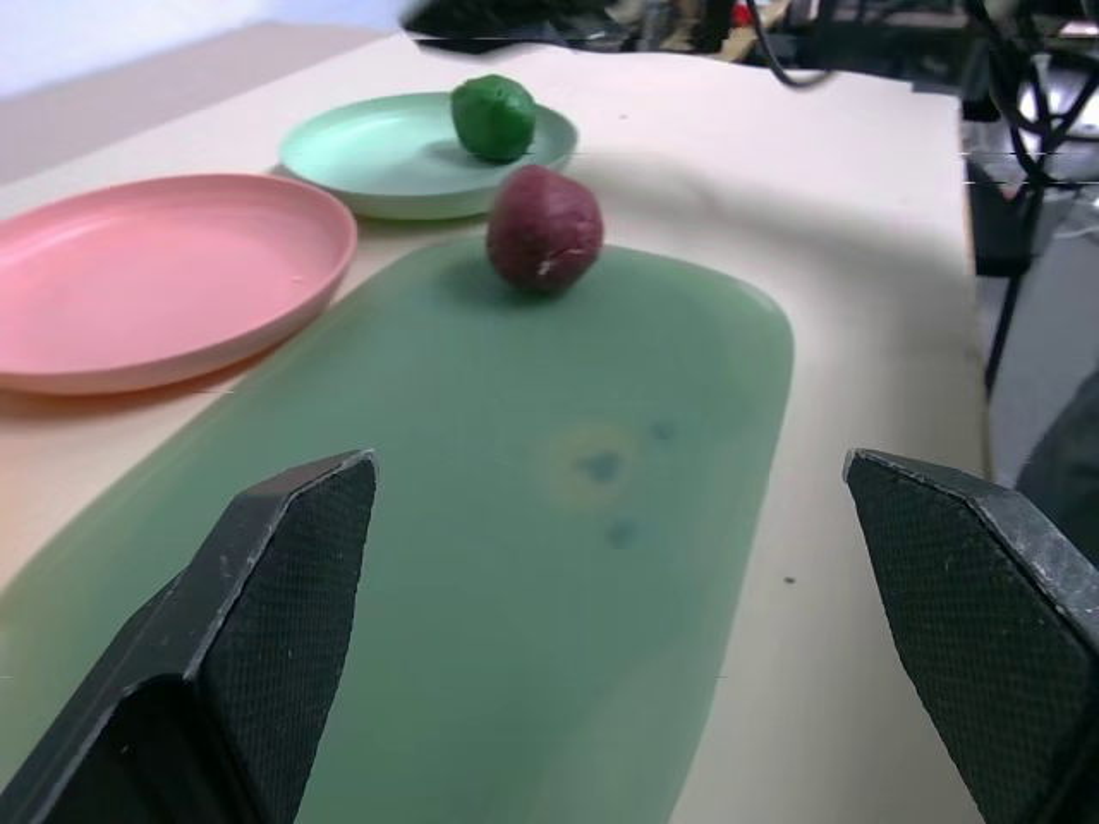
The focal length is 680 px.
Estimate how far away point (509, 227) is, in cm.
30.3
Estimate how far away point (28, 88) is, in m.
0.630
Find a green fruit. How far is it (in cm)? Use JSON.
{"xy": [493, 110], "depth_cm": 44.6}
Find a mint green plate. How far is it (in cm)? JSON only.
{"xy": [390, 155], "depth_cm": 47.6}
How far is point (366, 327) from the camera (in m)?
0.315
